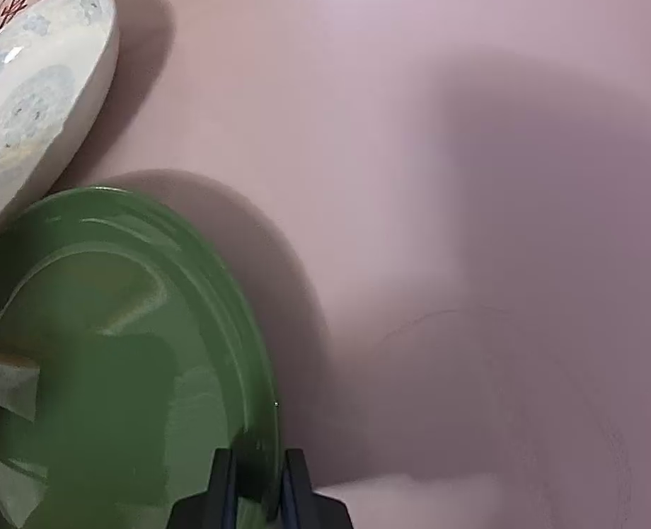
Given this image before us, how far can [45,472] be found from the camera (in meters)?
0.132

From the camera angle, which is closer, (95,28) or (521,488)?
(521,488)

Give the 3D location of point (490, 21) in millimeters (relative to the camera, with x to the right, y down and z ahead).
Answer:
(74, -107, 157)

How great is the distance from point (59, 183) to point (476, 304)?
0.189 meters

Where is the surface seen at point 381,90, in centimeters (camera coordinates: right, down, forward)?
(2.3, -6.7, 15.6)

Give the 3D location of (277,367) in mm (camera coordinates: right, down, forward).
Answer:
(-15, 33, 134)

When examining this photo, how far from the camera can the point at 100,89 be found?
0.158m

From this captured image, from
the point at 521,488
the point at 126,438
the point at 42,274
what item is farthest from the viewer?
the point at 42,274

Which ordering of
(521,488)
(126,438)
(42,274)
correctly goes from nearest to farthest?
(521,488) → (126,438) → (42,274)

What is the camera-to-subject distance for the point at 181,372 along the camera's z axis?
0.132 meters

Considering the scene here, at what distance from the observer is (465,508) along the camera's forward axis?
0.361 ft

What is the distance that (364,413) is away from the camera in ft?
0.409

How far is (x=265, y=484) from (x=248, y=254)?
0.249 feet

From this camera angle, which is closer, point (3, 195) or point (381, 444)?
point (381, 444)

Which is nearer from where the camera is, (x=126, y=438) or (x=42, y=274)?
(x=126, y=438)

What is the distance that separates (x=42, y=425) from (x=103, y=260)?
0.074m

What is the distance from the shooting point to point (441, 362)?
12.5 centimetres

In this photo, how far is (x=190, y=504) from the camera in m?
0.084

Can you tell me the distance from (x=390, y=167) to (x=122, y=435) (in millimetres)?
132

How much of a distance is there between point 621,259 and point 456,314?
0.209 feet

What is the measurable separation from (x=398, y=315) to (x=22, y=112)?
0.767 ft

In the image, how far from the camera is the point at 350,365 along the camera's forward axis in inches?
5.10

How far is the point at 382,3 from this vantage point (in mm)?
170
